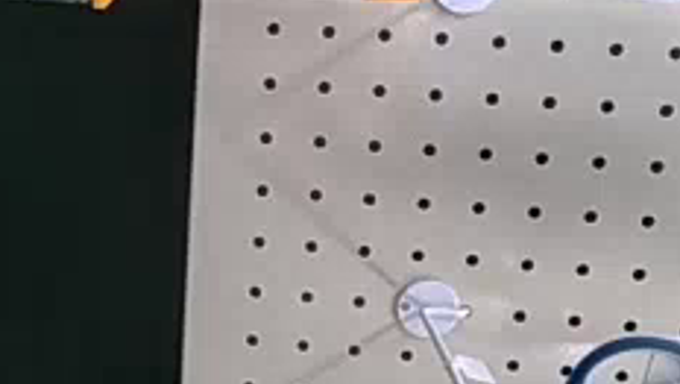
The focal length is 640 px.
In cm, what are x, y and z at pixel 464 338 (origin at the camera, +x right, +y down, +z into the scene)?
(6.6, 8.1, 37.0)

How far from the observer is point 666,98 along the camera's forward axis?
350 millimetres

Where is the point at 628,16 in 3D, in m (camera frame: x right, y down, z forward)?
(0.142, -0.089, 0.341)

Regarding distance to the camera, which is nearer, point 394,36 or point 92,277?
point 394,36

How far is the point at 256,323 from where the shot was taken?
1.186 feet

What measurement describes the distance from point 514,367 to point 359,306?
9.2 centimetres

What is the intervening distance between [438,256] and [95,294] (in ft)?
0.659

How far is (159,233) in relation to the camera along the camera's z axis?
0.364 meters

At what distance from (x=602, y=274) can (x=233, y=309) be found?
20.0cm

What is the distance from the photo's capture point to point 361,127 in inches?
13.53

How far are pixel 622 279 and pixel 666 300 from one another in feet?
0.085

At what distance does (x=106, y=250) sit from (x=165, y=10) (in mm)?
145

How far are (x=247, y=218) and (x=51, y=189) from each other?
0.120 m

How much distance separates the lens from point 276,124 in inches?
13.41

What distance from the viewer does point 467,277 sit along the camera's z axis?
36.3cm

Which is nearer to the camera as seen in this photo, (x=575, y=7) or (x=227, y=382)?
(x=575, y=7)

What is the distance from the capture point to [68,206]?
357 mm

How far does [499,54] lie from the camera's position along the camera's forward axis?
1.117 ft

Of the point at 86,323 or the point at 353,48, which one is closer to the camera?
the point at 353,48

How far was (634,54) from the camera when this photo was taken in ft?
1.131

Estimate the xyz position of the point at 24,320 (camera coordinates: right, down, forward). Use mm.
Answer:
(-194, 80, 370)
